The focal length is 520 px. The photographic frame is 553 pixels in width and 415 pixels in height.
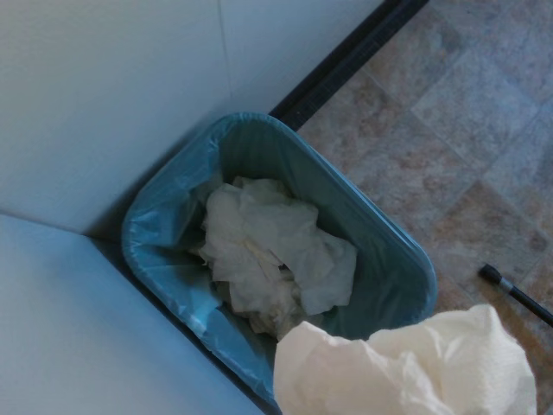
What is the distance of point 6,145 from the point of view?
1.250ft

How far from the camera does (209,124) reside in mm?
724

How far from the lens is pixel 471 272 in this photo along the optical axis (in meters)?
1.049

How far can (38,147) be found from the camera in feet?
1.373

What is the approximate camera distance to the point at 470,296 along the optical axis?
3.418 ft

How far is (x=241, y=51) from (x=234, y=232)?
31.3cm

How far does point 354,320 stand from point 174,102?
16.90 inches

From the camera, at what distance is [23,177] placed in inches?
17.17

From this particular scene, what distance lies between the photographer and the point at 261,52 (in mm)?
664

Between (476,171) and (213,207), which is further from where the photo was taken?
(476,171)

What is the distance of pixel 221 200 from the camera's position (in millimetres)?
815

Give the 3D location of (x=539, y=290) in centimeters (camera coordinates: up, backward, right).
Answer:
(-16.0, -105.4, 51.5)

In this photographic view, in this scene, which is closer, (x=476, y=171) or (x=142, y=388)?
(x=142, y=388)

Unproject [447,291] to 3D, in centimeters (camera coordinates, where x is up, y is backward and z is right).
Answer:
(-16.2, -104.0, 32.6)

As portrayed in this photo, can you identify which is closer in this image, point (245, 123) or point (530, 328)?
point (245, 123)

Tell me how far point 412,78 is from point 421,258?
1.888 ft

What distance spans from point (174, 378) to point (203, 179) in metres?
0.291
